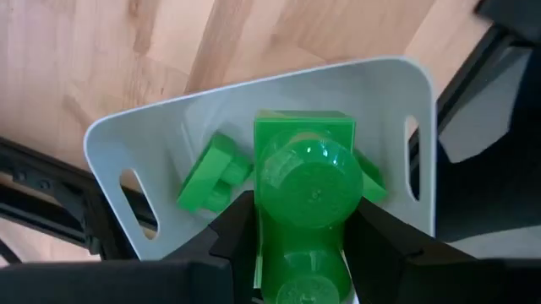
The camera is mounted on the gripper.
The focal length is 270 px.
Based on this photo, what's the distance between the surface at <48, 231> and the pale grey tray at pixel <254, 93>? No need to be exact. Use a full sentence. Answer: Measured point to point, the surface at <48, 231> and the pale grey tray at pixel <254, 93> are 24 cm apart.
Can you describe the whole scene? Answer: A pale grey tray with cut-out handles sits on a light wooden surface, with green block-like pieces inside it. Dark gripper fingers reach in from the bottom edge on either side of a glossy, translucent-looking green object. Black parts of some equipment are visible at the left and right sides.
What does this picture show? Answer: A gripper with dark fingers is at a shiny green object above a pale tray that holds more green pieces.
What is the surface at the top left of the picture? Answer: It is a light wooden surface.
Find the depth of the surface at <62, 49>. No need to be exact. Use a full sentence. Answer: In this image, the depth of the surface at <62, 49> is roughly 21 cm.
